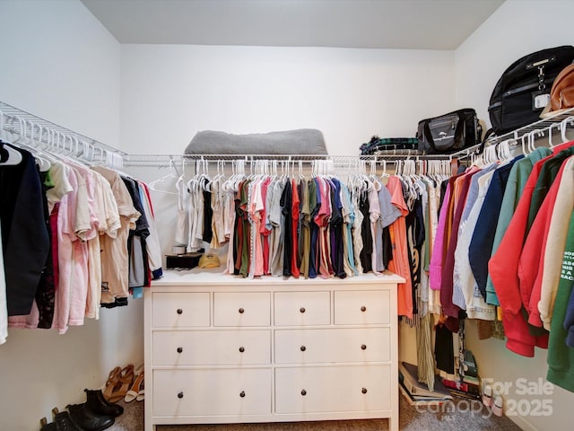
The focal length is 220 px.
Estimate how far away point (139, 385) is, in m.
1.685
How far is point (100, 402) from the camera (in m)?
1.519
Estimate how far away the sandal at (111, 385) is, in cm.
171.1
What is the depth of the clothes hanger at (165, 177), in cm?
196.3
